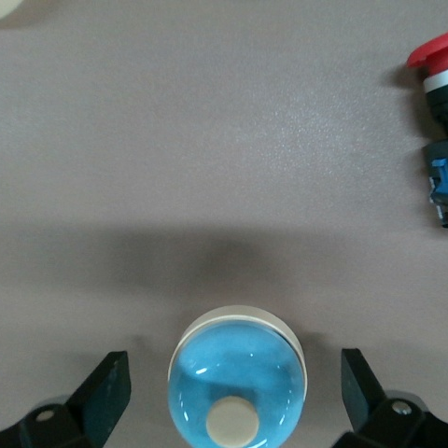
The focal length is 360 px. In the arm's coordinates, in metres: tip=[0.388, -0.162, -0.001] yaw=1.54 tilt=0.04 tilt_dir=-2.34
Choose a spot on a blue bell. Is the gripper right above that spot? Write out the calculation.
Blue bell: at (237, 384)
Spot straight below the gripper: (234, 356)
Offset right in the picture: about 0.004 m
Offset up in the picture: about 0.002 m
Picture right, in the arm's axes = (cos(yaw), sin(yaw)) = (cos(1.54), sin(1.54)) = (0.031, 1.000)
Picture up, in the arm's axes = (-sin(yaw), cos(yaw)) = (-1.000, 0.031)
Move = offset right * picture right + offset up * picture up = 0.004 * (0.031, 1.000) + 0.002 * (-1.000, 0.031) = (-0.002, 0.004) m
New position = tip + move = (0.388, -0.162) + (-0.002, 0.004) = (0.386, -0.158) m
Length of the move = sqrt((-0.002)^2 + 0.004^2) = 0.004 m
Lined up (within 0.02 m)? 0.004 < 0.02, so yes
